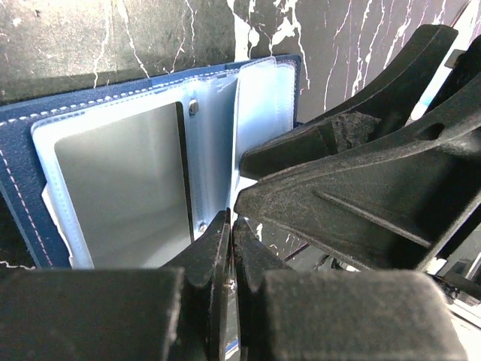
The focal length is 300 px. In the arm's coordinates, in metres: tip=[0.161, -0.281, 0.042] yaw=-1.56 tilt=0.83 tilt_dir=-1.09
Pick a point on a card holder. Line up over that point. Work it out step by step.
Card holder: at (236, 105)
Spot straight below the gripper: (206, 203)
Offset right in the image ≈ 0.021 m
Offset up in the image ≈ 0.051 m
Image right, in the arm's axes = (cos(yaw), sin(yaw)) = (cos(-1.56), sin(-1.56)) = (0.011, -1.000)
Image up, in the arm's axes = (-sin(yaw), cos(yaw)) = (1.000, 0.011)
Move = offset right × image right + offset up × image up = 0.021 × (0.011, -1.000) + 0.051 × (1.000, 0.011) = (0.051, -0.020) m
Goal = tip + move = (0.161, -0.281) + (0.051, -0.020) = (0.212, -0.301) m
Length of the move = √(0.051² + (-0.020)²) = 0.055 m
Lined up to begin with (within 0.02 m)? 0.055 ≥ 0.02, so no
